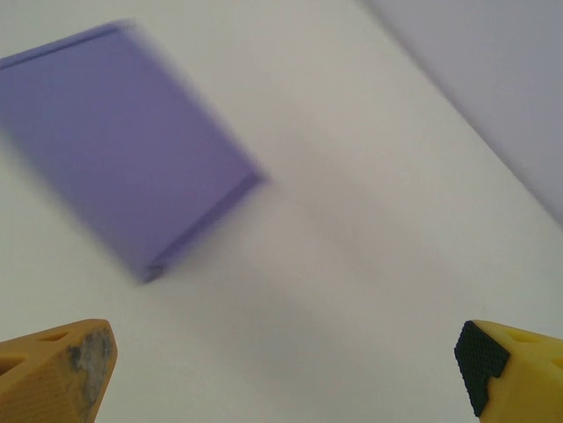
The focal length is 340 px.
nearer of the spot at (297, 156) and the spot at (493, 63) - the spot at (297, 156)
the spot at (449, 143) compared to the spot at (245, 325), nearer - the spot at (245, 325)
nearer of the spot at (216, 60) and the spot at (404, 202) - the spot at (216, 60)
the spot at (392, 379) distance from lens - 0.299 m
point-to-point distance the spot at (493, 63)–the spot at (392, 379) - 0.399 m
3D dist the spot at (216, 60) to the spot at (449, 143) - 0.320 m
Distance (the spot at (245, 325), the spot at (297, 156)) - 0.162 m
